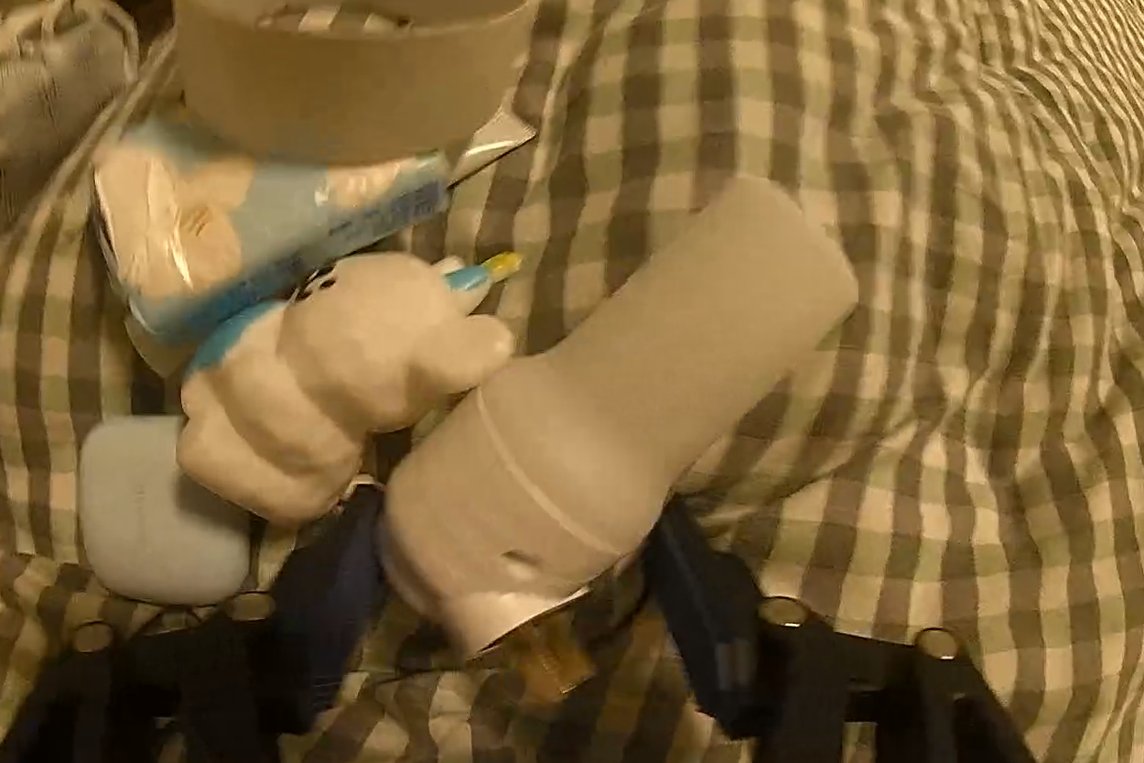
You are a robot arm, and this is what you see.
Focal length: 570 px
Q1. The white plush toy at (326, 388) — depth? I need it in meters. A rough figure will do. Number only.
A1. 0.11

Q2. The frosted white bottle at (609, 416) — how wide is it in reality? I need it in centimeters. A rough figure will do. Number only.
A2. 3

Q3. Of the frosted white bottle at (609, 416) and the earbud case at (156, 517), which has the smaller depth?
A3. frosted white bottle

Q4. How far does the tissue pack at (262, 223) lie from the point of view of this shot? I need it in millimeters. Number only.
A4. 118

